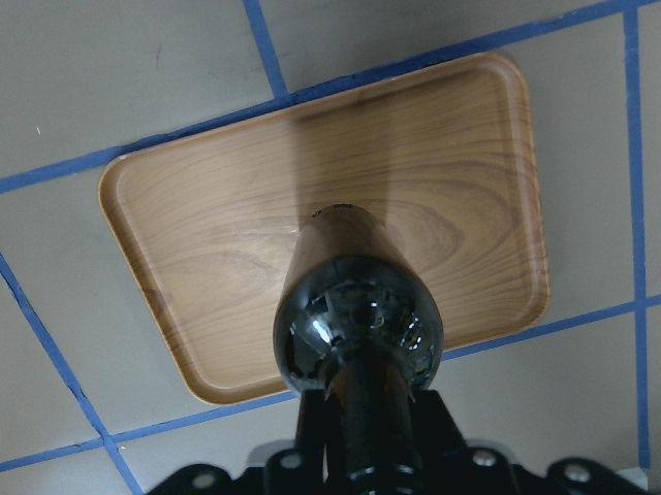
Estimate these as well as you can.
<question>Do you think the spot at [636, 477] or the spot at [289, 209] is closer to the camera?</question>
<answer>the spot at [289, 209]</answer>
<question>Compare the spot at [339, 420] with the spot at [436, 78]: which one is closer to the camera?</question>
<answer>the spot at [339, 420]</answer>
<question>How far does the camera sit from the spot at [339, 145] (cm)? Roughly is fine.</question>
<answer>approx. 34 centimeters</answer>
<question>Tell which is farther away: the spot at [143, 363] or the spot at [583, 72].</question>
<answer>the spot at [143, 363]</answer>
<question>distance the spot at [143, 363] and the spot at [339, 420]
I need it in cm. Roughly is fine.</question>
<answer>approx. 31 centimeters</answer>
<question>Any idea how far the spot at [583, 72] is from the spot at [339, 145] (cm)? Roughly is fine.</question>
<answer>approx. 18 centimeters</answer>
